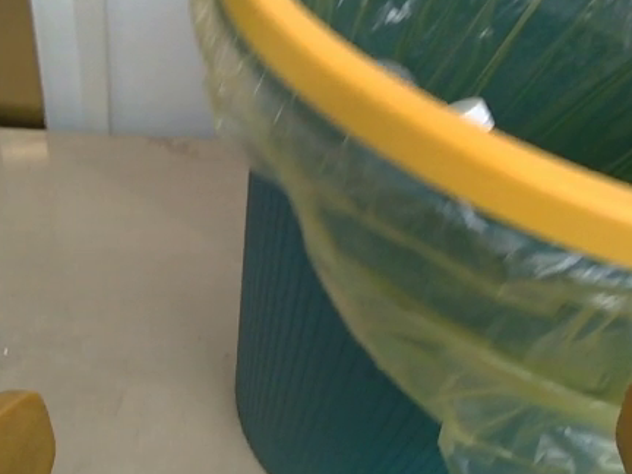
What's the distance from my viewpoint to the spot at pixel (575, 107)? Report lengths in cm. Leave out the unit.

33.8

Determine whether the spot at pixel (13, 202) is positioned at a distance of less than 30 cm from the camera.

no

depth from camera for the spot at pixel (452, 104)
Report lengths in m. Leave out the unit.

0.332

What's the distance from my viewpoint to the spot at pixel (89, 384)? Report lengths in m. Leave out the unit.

0.390

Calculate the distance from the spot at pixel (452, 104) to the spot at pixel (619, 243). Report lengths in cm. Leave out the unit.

22.3

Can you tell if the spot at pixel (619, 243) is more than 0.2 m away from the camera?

no

